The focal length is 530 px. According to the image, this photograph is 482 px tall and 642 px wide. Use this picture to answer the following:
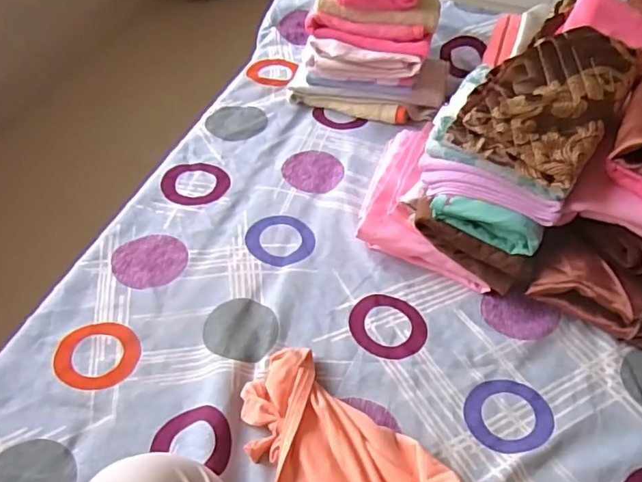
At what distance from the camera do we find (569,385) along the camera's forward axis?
596 millimetres

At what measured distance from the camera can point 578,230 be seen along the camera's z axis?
2.115 ft

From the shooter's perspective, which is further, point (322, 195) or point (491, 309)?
point (322, 195)

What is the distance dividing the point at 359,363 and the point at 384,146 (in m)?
0.383

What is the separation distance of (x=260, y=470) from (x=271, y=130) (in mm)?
540

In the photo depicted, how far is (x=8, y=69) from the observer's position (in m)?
1.679

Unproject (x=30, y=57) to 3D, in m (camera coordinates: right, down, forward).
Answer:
(-0.910, -0.564, 1.739)

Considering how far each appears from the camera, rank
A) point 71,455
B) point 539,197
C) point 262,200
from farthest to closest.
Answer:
point 262,200, point 539,197, point 71,455

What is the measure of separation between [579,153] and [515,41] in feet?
1.067

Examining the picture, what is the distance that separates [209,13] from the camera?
204.7cm

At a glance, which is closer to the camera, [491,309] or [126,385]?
[126,385]

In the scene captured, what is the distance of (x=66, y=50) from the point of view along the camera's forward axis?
1.833 meters

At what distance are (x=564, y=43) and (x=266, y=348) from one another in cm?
48.6

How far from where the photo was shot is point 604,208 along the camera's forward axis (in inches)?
23.33

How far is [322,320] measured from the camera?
2.127 feet

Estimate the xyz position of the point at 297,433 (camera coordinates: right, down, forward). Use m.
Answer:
(-0.024, 0.198, 0.527)

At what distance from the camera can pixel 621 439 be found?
21.63 inches

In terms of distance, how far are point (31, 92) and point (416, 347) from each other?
5.465 ft

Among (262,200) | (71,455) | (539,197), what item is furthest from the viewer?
(262,200)

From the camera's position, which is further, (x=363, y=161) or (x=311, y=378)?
(x=363, y=161)

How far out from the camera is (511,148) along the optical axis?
58.3 cm

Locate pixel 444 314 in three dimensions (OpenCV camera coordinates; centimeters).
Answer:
(15.4, 9.4, 66.0)

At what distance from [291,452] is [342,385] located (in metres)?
0.102
